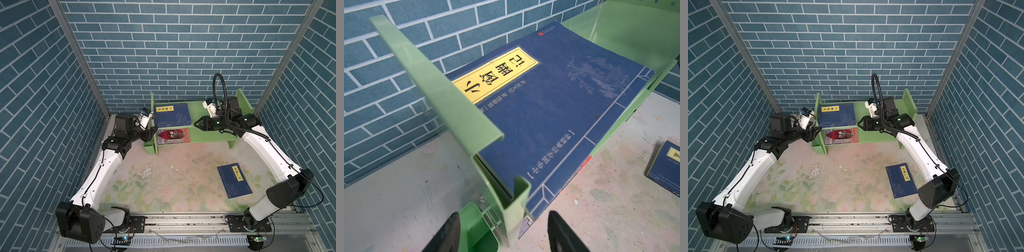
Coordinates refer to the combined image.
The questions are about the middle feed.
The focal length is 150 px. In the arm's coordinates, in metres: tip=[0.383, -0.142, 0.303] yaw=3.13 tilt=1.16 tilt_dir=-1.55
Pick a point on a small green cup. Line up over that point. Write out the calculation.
Small green cup: pixel (478, 225)
Spot straight below the gripper: (510, 250)
Offset right in the picture ~ -0.070 m
Offset up in the picture ~ 0.042 m
Picture right, in the arm's axes = (cos(yaw), sin(yaw)) = (cos(3.13), sin(3.13)) = (-1.000, 0.012)
Picture up, in the arm's axes = (-sin(yaw), cos(yaw)) = (-0.012, -1.000)
Move = offset right * picture right + offset up * picture up = -0.070 * (-1.000, 0.012) + 0.042 * (-0.012, -1.000) = (0.069, -0.043) m
Goal = tip + move = (0.383, -0.142) + (0.069, -0.043) = (0.452, -0.185) m
Length of the move = sqrt(0.069**2 + (-0.043)**2) = 0.081 m
Lined up before moving (within 0.02 m)? 0.081 >= 0.02, so no
